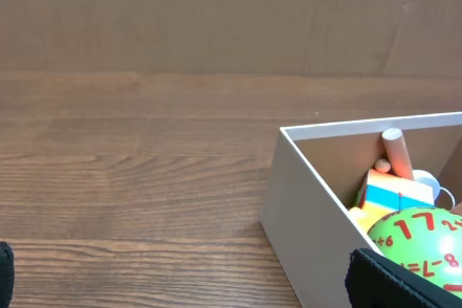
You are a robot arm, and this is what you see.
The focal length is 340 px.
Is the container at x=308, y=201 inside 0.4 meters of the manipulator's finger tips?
Yes.
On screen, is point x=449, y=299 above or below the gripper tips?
Below.
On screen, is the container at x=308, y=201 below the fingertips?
No.
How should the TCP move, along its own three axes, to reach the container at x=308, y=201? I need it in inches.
3.3 inches right, 2.6 inches down, 4.5 inches forward.
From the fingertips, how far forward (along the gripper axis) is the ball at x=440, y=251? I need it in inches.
2.1 inches.
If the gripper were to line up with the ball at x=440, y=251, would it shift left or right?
Right.
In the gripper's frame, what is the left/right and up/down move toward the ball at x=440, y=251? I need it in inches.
5.0 inches right, 1.9 inches down.
